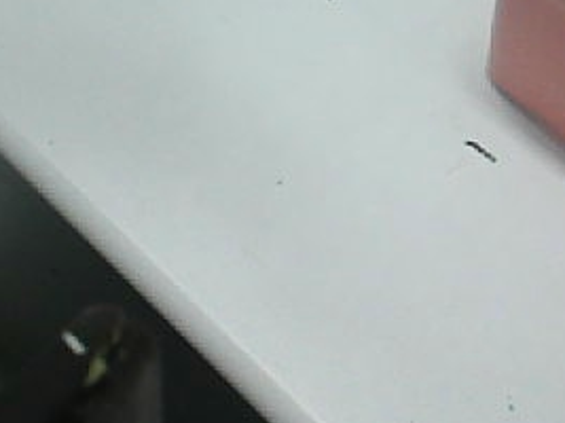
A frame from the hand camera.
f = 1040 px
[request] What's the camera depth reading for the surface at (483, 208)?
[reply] 0.429 meters
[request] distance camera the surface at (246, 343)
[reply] 0.408 meters
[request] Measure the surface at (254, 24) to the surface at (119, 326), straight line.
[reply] 0.371 meters
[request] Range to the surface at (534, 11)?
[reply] 0.378 meters
